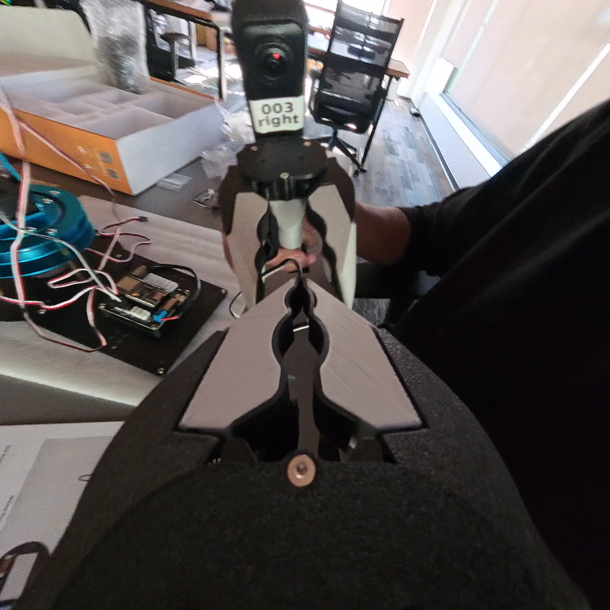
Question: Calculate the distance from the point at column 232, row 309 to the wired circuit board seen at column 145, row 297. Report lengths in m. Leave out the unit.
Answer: 0.10

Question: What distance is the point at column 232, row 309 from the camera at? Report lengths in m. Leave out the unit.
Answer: 0.33

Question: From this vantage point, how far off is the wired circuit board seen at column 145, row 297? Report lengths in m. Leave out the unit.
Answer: 0.27

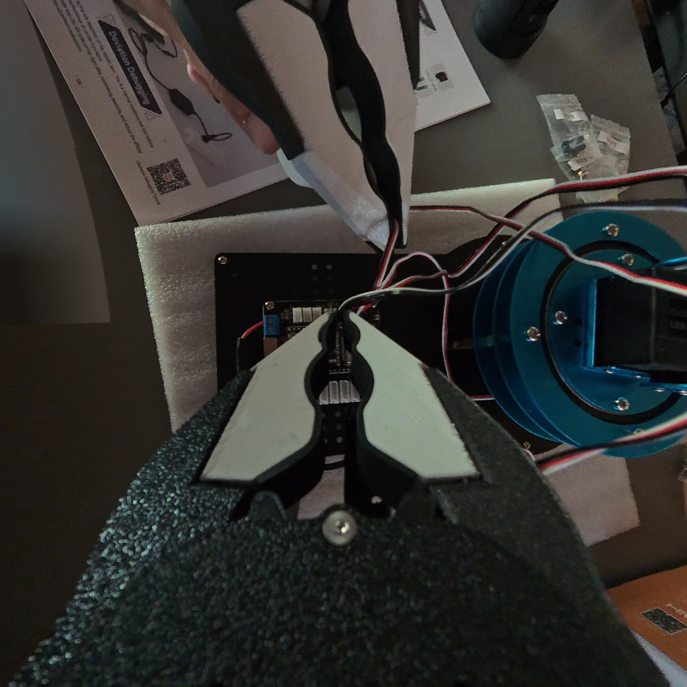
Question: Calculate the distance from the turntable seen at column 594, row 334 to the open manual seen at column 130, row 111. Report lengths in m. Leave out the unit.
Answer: 0.30

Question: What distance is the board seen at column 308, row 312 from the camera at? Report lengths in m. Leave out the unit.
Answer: 0.17

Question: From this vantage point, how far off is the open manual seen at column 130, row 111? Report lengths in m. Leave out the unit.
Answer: 0.19

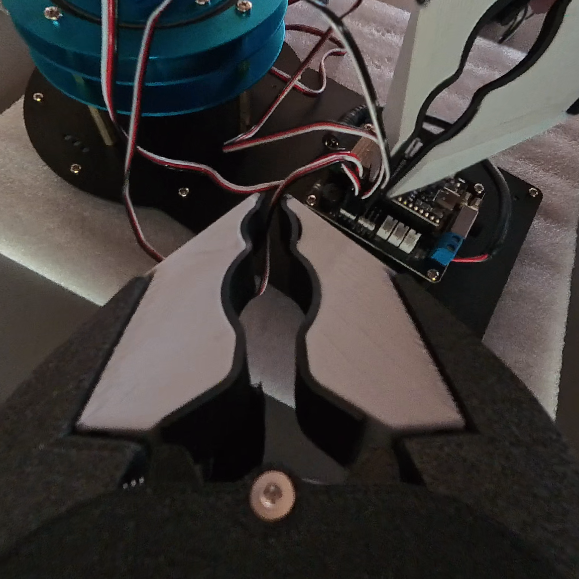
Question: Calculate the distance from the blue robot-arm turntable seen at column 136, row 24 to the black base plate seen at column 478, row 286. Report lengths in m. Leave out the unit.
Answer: 0.18

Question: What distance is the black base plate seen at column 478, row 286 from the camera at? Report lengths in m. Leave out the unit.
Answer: 0.19

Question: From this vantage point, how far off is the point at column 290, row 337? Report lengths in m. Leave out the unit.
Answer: 0.18

